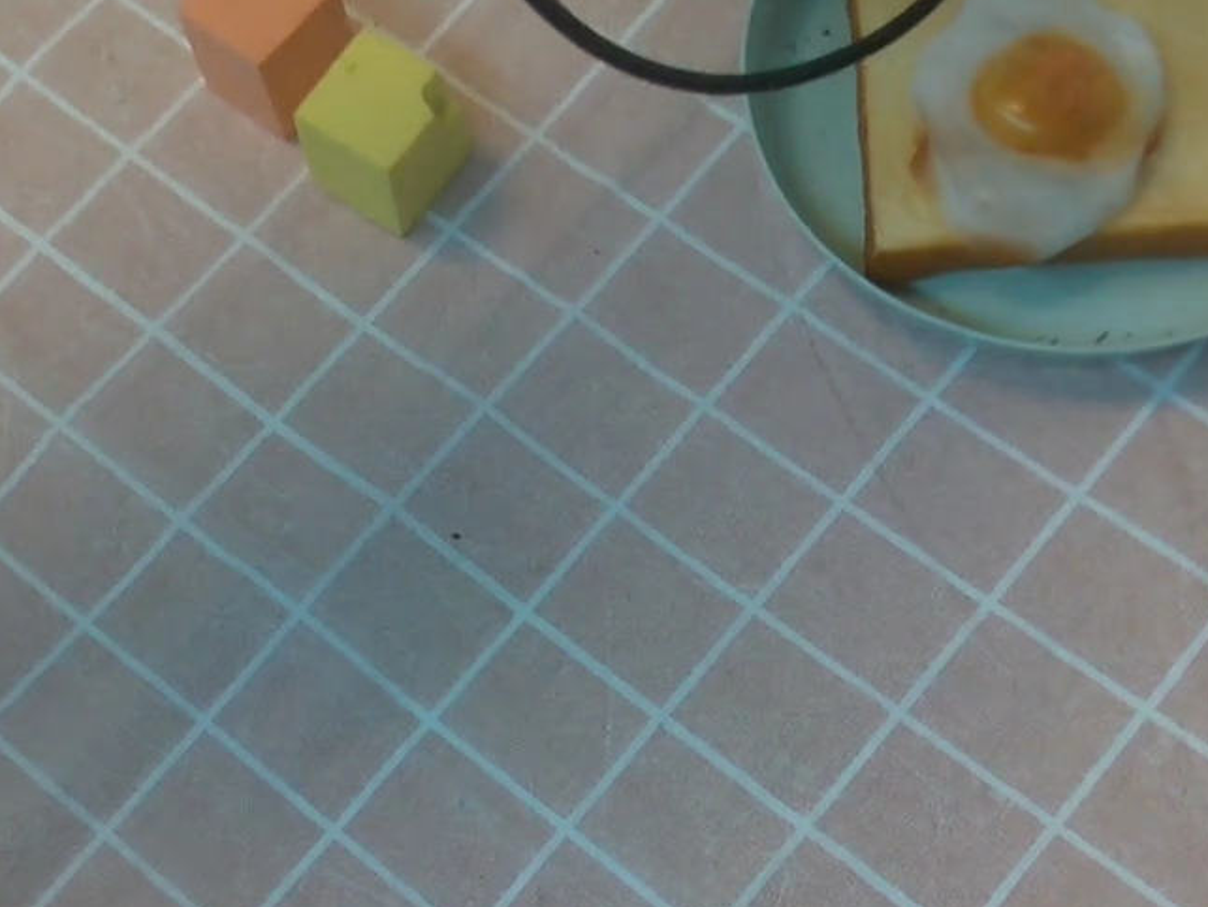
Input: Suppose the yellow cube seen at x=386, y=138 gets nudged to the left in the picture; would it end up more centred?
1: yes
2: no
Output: 2
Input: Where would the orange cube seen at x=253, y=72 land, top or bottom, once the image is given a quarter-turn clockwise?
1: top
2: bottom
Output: 1
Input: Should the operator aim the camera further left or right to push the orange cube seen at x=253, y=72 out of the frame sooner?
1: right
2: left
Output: 1
